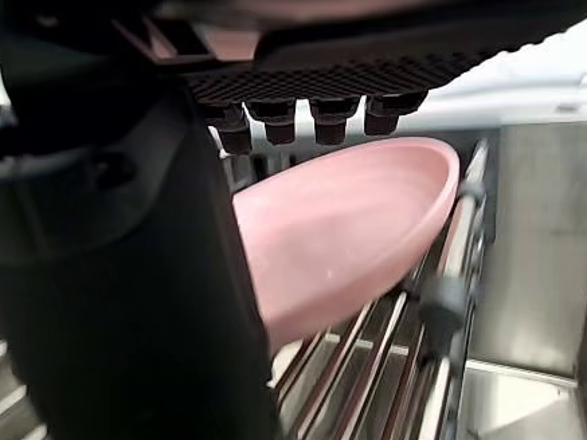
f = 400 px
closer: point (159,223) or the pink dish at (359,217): Point (159,223).
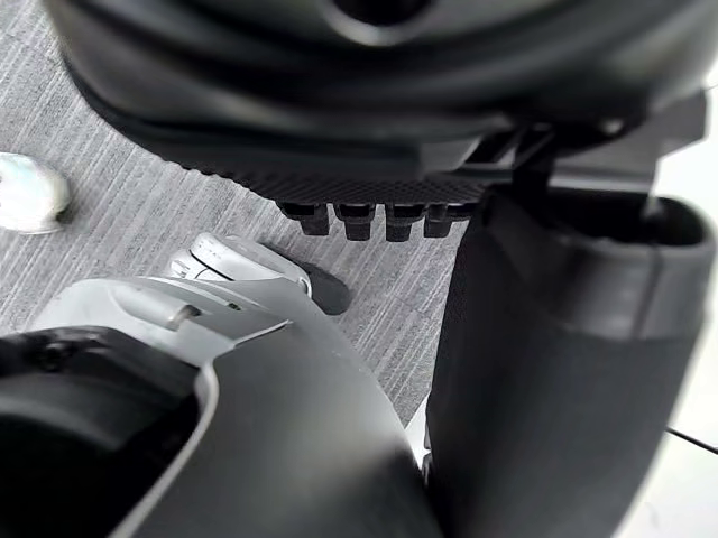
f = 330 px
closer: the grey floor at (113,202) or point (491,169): Point (491,169).
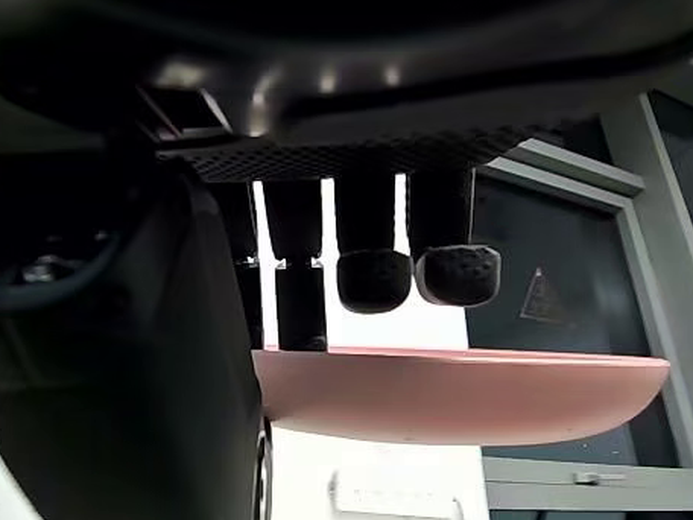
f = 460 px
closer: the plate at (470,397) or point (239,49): Point (239,49).
